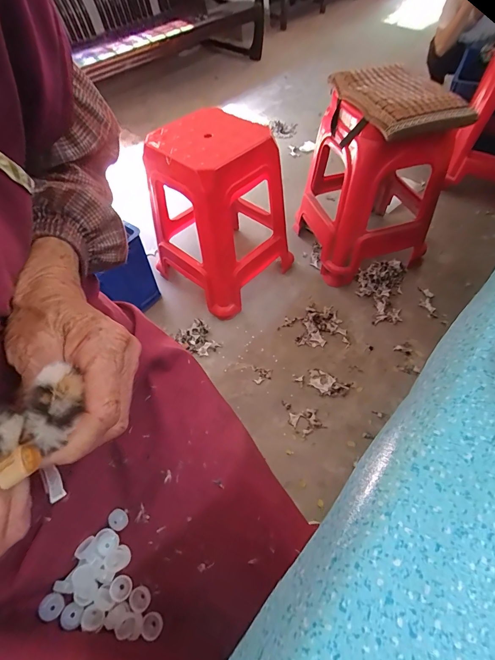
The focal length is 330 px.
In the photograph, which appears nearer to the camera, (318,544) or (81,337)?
(318,544)

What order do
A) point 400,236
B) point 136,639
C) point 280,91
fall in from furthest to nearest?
1. point 280,91
2. point 400,236
3. point 136,639

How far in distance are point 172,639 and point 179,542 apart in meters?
0.070

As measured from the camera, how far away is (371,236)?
3.590ft

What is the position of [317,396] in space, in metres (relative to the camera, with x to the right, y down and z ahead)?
(0.207, 0.194, 0.973)

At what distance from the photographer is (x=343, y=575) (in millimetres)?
126

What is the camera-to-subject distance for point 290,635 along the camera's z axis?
0.120 meters

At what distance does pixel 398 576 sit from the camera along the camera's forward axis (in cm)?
12.4

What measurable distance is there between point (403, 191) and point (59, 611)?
1523 mm

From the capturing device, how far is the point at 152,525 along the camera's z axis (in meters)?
0.268

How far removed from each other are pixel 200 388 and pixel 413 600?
246 mm

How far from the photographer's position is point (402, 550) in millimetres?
128

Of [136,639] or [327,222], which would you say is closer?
[136,639]

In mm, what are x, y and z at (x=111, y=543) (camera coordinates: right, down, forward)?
(-111, 174, 271)

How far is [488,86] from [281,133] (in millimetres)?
978

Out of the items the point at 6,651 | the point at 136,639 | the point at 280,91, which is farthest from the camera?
the point at 280,91

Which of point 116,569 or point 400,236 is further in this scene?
point 400,236

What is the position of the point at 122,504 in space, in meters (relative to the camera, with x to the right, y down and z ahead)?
(-0.108, 0.150, 0.285)

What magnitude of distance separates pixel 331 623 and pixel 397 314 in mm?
1126

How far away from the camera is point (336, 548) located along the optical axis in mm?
135

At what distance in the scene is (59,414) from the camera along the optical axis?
0.524 feet

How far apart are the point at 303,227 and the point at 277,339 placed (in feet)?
1.772

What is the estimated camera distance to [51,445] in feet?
0.528
